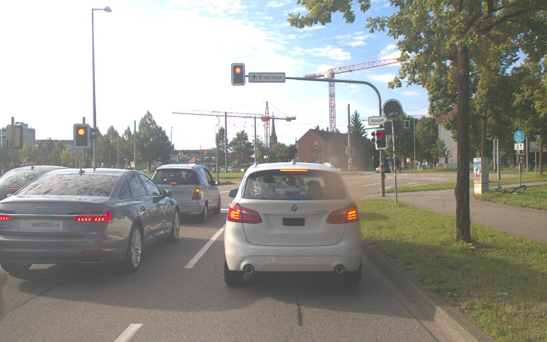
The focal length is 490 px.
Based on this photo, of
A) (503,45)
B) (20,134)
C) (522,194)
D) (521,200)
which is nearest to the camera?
(503,45)

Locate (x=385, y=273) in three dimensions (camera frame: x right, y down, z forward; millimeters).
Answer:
(1464, 1279, 6414)

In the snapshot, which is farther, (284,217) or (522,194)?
(522,194)

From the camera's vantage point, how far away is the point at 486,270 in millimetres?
6200

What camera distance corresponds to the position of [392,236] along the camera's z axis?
9.36 meters

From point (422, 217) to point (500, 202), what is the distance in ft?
20.1

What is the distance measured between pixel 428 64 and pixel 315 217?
4992mm

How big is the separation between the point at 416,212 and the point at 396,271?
286 inches

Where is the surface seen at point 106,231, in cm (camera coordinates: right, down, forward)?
(-216, 74, 643)

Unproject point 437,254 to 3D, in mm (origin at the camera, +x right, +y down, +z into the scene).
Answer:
(2496, 1205, 7417)

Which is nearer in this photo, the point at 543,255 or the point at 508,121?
the point at 543,255

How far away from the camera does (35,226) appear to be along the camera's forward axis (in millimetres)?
6410

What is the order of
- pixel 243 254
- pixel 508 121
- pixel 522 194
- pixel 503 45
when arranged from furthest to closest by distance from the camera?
pixel 508 121 > pixel 522 194 > pixel 503 45 > pixel 243 254

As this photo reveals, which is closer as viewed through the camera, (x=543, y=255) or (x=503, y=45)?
(x=543, y=255)

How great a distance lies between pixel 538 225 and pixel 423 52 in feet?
14.2

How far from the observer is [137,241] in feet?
21.7

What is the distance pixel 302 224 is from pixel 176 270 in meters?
2.40

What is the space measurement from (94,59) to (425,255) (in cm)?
2394

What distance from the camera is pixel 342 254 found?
577 centimetres

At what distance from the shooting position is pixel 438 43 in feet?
29.8

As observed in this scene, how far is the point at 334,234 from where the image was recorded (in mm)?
5836

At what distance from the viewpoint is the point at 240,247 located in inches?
230

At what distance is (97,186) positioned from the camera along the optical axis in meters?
6.50
